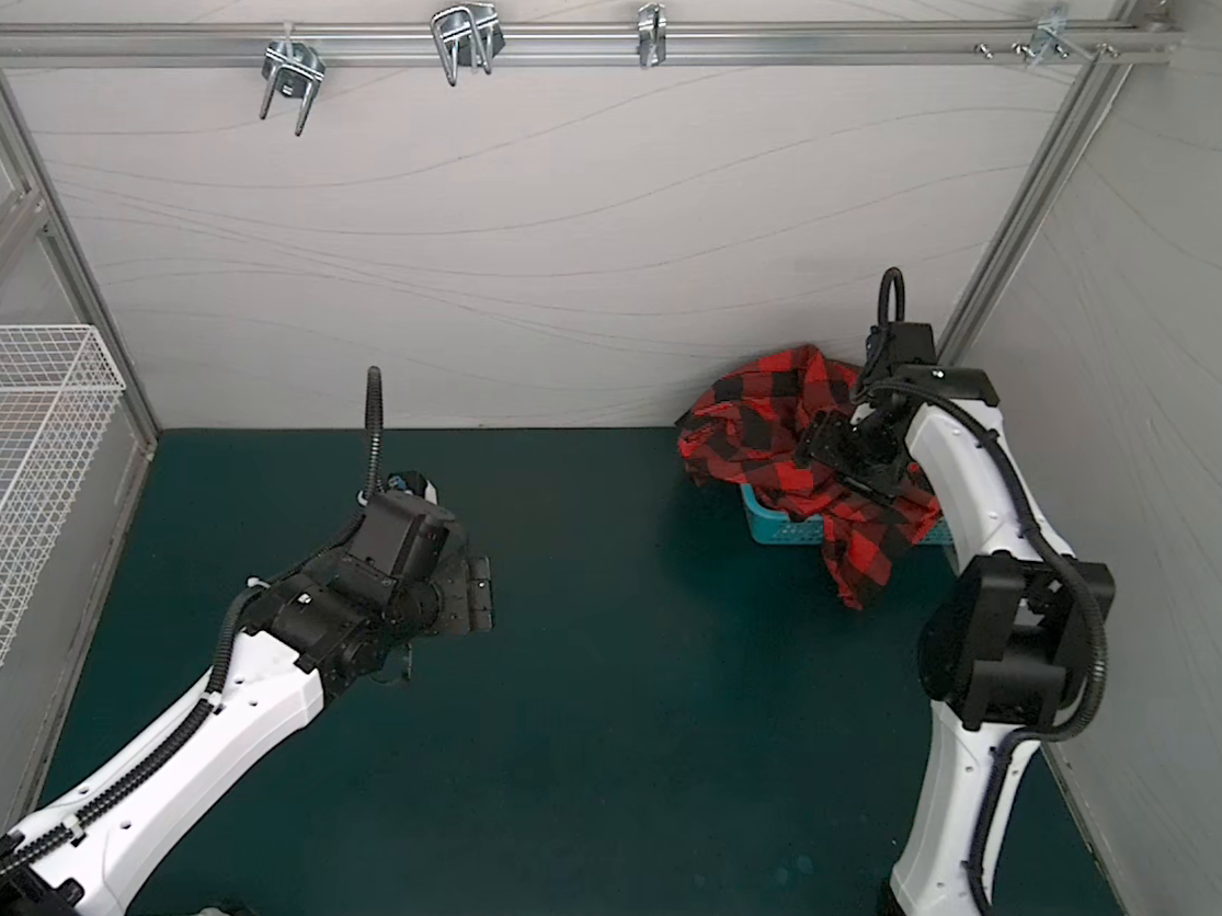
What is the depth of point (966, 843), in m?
0.626
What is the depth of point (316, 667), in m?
0.514
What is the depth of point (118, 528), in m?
1.179
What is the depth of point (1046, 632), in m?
0.599
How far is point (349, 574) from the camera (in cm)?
59.5
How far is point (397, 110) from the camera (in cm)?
89.4
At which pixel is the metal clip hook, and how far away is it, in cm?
(652, 45), 80.3 cm
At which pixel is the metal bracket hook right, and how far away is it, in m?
(1054, 33), 0.787 m
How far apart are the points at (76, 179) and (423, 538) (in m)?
0.734
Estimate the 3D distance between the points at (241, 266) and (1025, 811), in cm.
103.7
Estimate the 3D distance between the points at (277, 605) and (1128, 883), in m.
0.958
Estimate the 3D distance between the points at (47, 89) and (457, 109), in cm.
45.1
